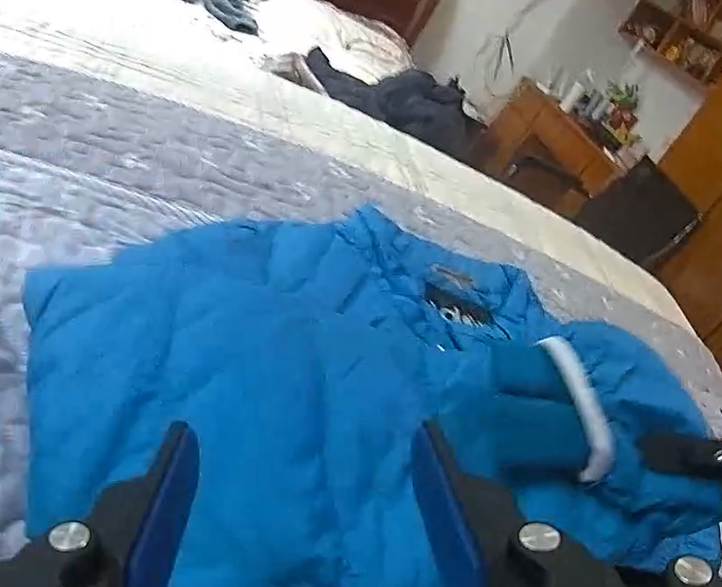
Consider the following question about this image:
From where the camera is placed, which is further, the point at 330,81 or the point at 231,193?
the point at 330,81

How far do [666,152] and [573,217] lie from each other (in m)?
0.500

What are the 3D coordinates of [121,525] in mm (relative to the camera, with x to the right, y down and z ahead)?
(-40, 39, 79)

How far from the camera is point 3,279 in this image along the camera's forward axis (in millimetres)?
219

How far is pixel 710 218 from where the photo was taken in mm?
1681

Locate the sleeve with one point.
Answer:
[557, 422]

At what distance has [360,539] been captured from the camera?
0.171 meters

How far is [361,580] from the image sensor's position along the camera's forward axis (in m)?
0.161

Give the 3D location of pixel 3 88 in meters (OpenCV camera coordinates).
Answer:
(-0.256, -0.153, 0.313)

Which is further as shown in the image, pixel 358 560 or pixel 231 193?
pixel 231 193

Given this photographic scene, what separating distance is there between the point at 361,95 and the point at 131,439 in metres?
0.851

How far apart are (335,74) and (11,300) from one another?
0.907m

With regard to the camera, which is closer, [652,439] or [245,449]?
[245,449]

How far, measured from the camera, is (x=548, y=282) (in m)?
0.564

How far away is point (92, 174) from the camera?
0.304 m

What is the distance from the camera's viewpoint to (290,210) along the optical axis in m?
0.391

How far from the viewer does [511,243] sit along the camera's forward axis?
1.898 feet

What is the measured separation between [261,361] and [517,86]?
10.196 feet
